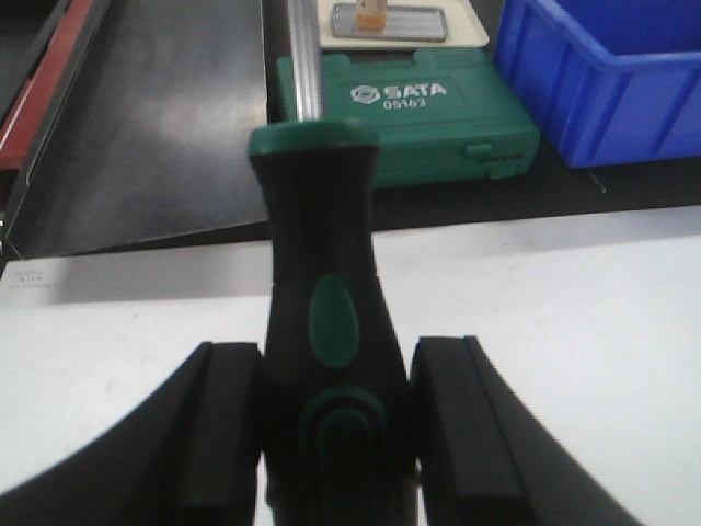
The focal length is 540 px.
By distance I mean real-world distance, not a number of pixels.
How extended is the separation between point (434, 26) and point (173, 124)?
0.581m

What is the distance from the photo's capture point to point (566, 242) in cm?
73.7

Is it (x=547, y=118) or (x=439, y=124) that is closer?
(x=439, y=124)

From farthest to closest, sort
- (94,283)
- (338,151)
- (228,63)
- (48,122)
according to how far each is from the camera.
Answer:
(228,63) → (48,122) → (94,283) → (338,151)

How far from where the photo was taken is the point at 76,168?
74.2cm

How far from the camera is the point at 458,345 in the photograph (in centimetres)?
10.4

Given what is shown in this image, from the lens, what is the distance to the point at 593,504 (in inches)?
2.67

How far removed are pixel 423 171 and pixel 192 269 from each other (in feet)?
1.091

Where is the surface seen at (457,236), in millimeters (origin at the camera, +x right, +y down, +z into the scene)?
(161, -5, 743)

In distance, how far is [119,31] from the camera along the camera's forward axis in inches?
40.48

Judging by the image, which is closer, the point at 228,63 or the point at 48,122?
the point at 48,122

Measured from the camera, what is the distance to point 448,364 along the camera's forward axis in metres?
0.098

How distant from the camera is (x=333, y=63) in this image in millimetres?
839

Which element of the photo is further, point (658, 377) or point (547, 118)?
point (547, 118)

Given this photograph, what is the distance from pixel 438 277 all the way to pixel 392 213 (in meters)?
0.118

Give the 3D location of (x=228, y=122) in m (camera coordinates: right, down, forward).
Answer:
(-0.164, -0.173, 0.797)

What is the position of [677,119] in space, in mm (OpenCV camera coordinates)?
(457, -162, 740)

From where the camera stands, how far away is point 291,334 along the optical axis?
0.102m

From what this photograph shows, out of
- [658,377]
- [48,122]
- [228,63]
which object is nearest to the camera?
[658,377]

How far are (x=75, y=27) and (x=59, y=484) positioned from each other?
1200mm

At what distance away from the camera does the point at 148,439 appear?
80mm

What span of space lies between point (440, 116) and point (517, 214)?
17.6 centimetres
